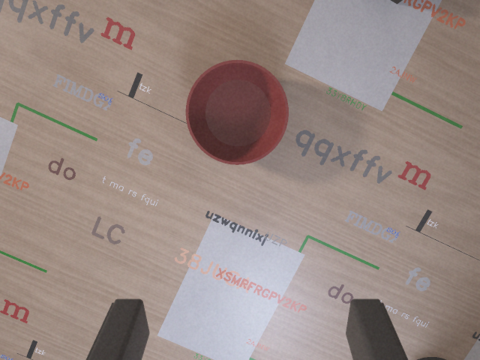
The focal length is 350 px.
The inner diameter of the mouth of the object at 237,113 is 9.9 cm.
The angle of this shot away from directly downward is 11°.
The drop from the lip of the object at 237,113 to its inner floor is 3.9 cm.
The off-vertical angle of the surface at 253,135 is 90°.
